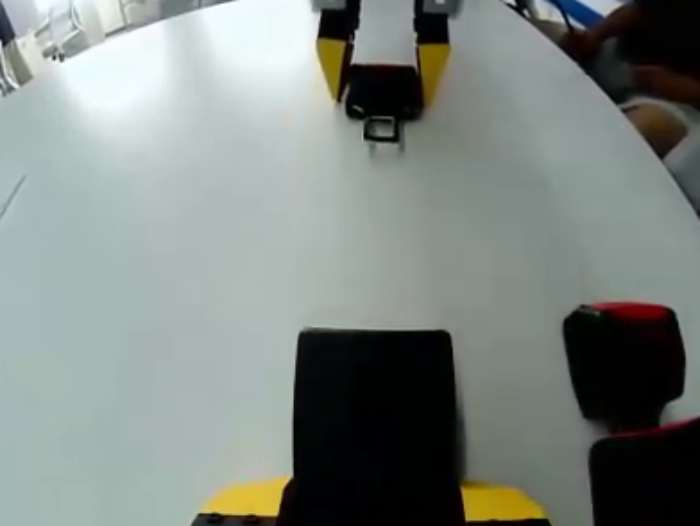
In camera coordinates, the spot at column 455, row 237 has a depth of 178 mm.
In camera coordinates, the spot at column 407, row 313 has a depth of 155 mm.
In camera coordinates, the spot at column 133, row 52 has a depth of 420 mm.
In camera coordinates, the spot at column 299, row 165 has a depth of 216 mm.
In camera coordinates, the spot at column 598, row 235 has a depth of 178 mm.
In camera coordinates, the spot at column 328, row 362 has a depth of 110 mm.
